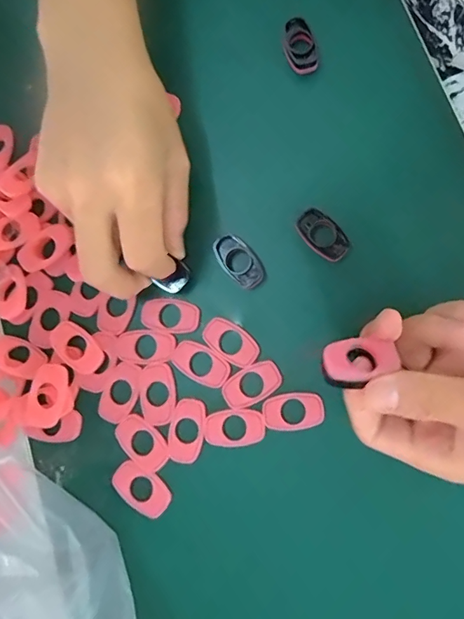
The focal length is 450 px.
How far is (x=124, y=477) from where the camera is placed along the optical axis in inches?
10.38

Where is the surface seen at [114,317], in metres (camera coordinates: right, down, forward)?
(-0.066, 0.003, 0.269)

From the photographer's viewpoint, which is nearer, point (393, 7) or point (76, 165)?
point (76, 165)

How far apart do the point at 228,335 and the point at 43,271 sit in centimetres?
11.5

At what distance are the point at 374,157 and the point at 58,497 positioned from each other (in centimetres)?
26.8

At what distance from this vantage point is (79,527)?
263 millimetres

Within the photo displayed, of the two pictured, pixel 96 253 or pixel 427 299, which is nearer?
pixel 96 253

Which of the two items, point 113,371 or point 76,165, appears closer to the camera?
point 76,165

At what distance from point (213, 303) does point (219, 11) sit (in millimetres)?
200

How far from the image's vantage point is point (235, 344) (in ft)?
0.845

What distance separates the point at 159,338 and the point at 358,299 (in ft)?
0.391

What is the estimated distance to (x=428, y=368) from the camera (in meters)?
0.215

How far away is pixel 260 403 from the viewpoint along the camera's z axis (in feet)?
0.836

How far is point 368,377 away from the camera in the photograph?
0.622 feet

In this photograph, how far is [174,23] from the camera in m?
0.291

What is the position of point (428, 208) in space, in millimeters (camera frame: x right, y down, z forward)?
(120, -61, 259)

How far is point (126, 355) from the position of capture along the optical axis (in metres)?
0.266

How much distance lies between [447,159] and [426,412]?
15.8cm

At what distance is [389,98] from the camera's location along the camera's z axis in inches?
10.34

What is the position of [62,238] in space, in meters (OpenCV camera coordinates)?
(-0.098, -0.043, 0.273)

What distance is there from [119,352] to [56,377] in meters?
0.035
